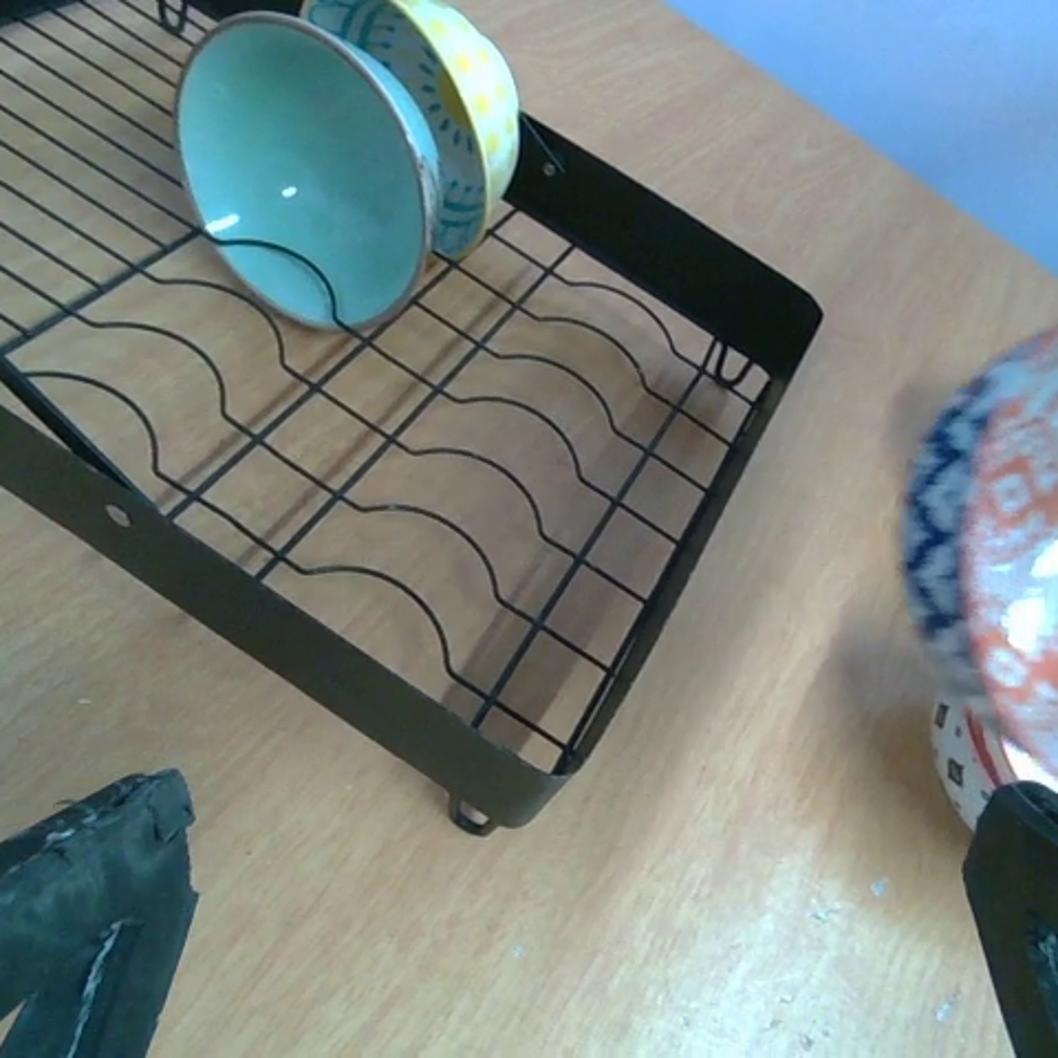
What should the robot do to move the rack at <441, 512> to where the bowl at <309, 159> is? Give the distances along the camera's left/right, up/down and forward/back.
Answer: left by 5.7 centimetres, up by 14.9 centimetres, forward by 0.6 centimetres
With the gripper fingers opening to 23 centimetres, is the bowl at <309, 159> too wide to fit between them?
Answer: no
